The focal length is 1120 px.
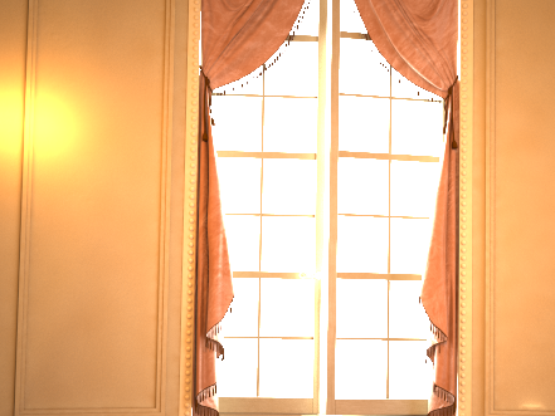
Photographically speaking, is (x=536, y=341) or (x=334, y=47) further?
(x=334, y=47)

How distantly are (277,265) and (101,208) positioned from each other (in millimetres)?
964

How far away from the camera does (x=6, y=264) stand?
5147 mm

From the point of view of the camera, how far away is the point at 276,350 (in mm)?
5688

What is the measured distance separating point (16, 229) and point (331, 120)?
165cm

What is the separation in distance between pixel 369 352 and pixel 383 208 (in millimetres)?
746

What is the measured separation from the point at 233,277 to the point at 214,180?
1.89 feet

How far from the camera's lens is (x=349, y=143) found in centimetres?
573

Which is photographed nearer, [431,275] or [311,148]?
[431,275]

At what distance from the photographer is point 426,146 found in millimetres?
5814

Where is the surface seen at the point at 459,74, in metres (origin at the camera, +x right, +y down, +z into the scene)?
(0.92, -0.67, 5.62)

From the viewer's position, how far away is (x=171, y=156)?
5.49m

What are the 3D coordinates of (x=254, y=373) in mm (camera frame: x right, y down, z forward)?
(-114, 846, 5670)

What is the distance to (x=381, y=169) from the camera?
5.75 meters

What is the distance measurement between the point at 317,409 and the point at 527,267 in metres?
1.28

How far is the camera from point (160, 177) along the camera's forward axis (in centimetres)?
547

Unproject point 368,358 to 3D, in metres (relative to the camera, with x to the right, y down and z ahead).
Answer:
(0.46, 0.77, 5.62)

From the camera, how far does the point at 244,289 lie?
18.8 ft

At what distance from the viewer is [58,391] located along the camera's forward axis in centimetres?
519

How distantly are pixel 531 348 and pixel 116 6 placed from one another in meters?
2.61
